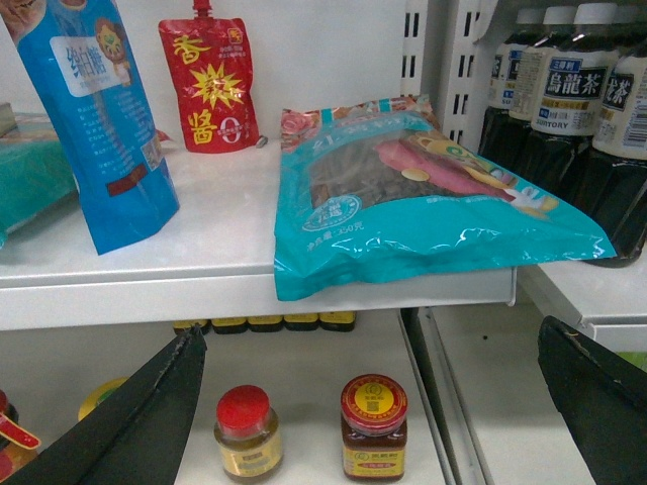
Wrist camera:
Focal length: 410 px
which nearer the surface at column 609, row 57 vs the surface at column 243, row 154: The surface at column 609, row 57
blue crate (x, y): Not found
